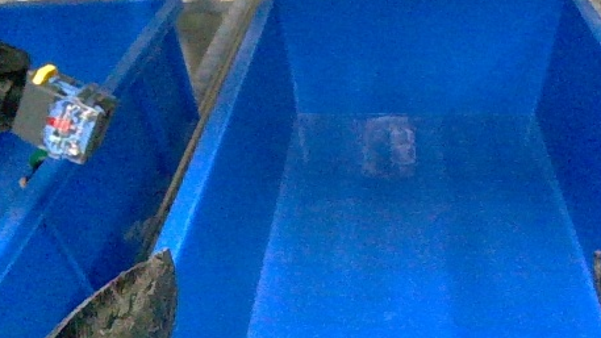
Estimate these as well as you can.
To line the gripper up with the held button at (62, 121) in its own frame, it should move 136 mm left and 36 mm down.
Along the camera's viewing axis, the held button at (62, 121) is 237 mm out.
